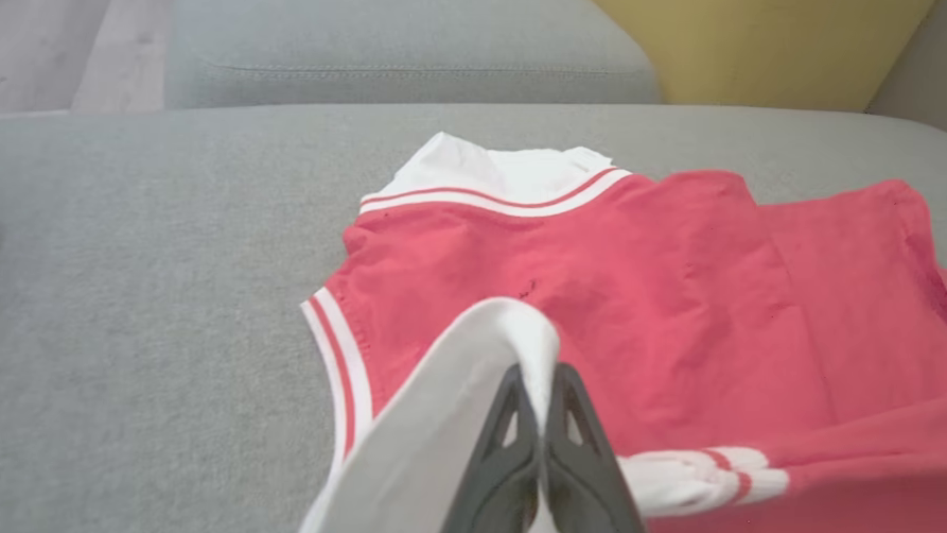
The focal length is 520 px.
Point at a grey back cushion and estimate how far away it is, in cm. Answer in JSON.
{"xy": [391, 26], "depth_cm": 54.0}
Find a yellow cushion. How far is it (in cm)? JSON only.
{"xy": [741, 3], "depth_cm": 60.0}
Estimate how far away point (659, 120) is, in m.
0.44
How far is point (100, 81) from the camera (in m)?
1.02
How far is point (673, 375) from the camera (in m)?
0.23
